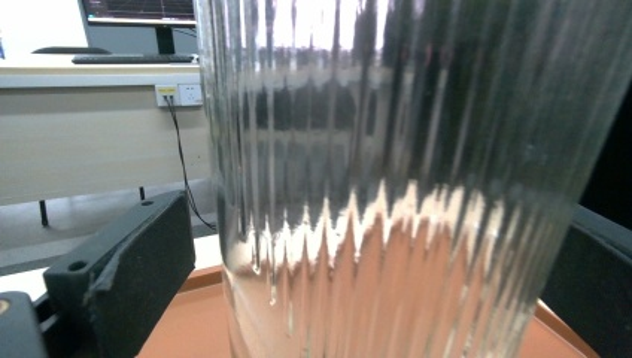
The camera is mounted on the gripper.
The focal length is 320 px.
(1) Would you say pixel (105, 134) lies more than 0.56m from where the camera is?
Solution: Yes.
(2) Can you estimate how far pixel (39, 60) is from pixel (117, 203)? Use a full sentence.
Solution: In the real scene, pixel (117, 203) and pixel (39, 60) are separated by 0.7m, point to point.
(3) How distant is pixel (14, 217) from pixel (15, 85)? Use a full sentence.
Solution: The distance from pixel (15, 85) to pixel (14, 217) is 0.8m.
